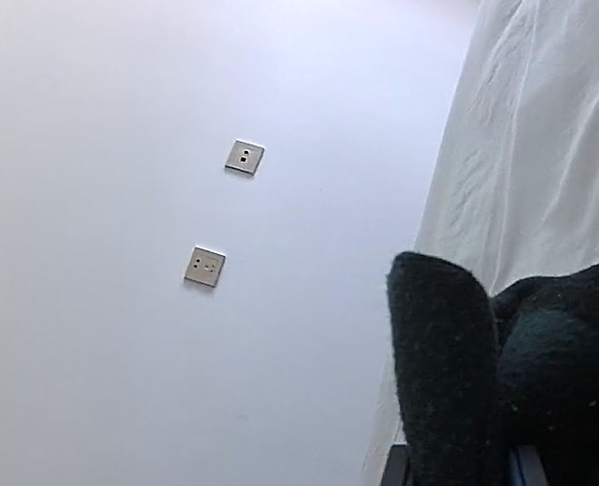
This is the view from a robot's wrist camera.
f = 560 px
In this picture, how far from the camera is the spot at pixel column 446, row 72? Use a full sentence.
The spot at pixel column 446, row 72 lies at roughly 1.82 m from the camera.
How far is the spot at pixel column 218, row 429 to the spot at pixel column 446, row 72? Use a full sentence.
The distance separating the spot at pixel column 218, row 429 and the spot at pixel column 446, row 72 is roughly 1.34 m.
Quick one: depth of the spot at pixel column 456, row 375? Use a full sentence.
The spot at pixel column 456, row 375 appears at a camera distance of 0.10 m.
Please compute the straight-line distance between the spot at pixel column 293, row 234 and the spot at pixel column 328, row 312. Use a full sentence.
The straight-line distance between the spot at pixel column 293, row 234 and the spot at pixel column 328, row 312 is 0.24 m.
